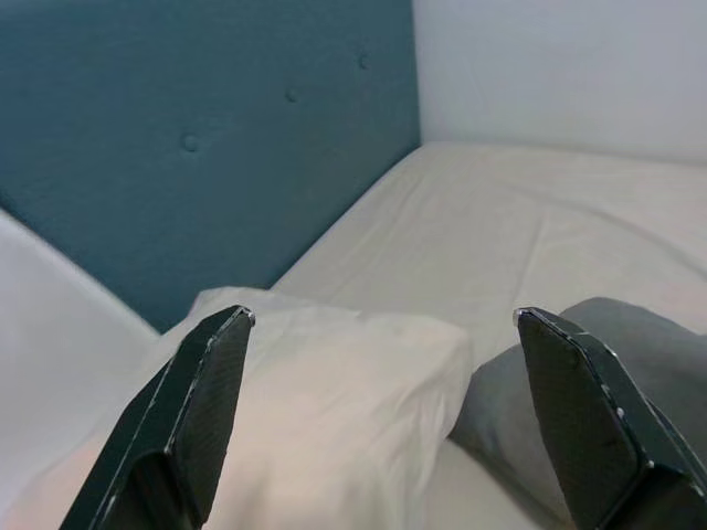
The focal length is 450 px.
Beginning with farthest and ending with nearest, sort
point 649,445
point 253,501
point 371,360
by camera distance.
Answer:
1. point 371,360
2. point 253,501
3. point 649,445

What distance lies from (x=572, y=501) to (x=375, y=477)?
279 millimetres

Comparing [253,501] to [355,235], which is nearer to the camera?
[253,501]

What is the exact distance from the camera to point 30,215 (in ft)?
1.45

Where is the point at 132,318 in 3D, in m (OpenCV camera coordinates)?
(-0.255, 0.061, 0.510)

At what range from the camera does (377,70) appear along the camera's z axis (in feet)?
2.85

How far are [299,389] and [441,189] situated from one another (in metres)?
0.63

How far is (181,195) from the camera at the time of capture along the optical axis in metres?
0.58

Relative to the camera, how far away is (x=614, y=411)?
72 mm

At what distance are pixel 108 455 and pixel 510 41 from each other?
0.98 m

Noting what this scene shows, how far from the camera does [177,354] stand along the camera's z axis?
8.4 centimetres

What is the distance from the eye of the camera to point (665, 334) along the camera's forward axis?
411 mm

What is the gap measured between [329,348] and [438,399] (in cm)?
10.9

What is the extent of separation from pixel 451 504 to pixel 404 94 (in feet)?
2.67

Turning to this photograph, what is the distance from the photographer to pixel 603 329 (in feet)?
1.46

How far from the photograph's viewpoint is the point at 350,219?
899 mm

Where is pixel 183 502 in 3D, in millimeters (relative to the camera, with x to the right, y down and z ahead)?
(-28, 39, 72)

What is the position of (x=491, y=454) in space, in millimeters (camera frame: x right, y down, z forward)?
(129, 180, 422)

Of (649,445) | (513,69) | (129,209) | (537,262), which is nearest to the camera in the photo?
(649,445)

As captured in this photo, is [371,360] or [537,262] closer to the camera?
[371,360]

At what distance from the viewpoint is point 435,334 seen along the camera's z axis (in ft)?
1.46

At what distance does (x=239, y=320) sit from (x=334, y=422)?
0.27 metres
